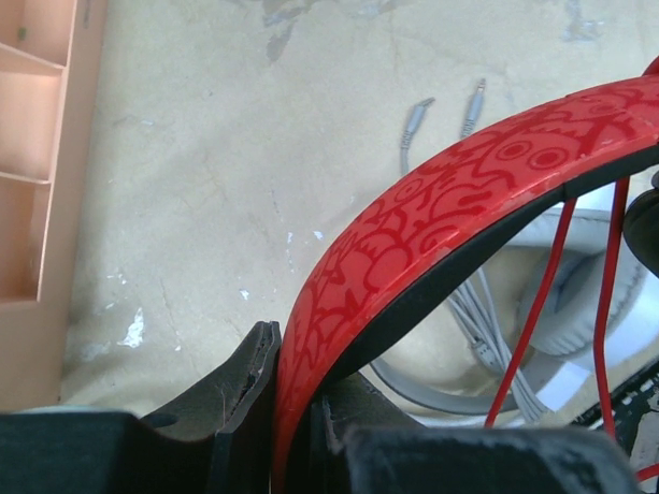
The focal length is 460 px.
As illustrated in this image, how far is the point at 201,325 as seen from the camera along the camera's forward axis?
0.345m

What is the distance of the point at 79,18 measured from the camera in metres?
0.316

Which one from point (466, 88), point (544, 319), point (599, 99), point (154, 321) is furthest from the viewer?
point (466, 88)

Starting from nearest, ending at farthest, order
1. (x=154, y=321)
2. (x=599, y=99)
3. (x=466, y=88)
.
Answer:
(x=599, y=99)
(x=154, y=321)
(x=466, y=88)

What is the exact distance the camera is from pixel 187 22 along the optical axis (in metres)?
0.359

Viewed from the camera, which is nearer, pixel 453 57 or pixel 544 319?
pixel 544 319

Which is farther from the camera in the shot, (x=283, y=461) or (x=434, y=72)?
(x=434, y=72)

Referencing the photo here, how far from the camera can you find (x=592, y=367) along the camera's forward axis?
0.962 feet

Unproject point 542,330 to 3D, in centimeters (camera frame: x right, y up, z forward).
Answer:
(13.9, -5.4, 30.2)

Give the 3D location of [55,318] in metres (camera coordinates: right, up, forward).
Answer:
(-0.194, -0.050, 0.319)

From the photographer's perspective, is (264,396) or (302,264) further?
(302,264)

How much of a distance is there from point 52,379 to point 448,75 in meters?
0.376

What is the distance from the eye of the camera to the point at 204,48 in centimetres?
35.8

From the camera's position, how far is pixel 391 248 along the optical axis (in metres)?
0.080

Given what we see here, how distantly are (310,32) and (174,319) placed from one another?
24.6 centimetres

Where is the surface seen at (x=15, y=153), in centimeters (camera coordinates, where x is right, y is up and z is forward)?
(-22.0, 6.6, 31.7)

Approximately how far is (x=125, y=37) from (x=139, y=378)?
10.33 inches

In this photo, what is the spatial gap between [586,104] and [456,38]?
0.327 metres

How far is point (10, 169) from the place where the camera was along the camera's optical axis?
316 millimetres

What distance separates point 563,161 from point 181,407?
0.244 feet

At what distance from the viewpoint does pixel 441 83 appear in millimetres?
369

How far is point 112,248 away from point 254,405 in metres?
0.303

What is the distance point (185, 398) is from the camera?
8.4 centimetres
